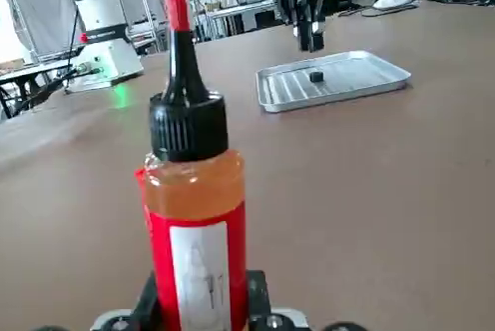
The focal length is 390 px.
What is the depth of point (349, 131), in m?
0.395
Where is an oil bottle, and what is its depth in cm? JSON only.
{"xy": [193, 181], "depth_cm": 10.7}
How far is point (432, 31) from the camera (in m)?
0.812
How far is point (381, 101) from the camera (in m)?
0.460
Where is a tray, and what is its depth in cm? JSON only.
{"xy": [356, 73], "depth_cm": 59.5}
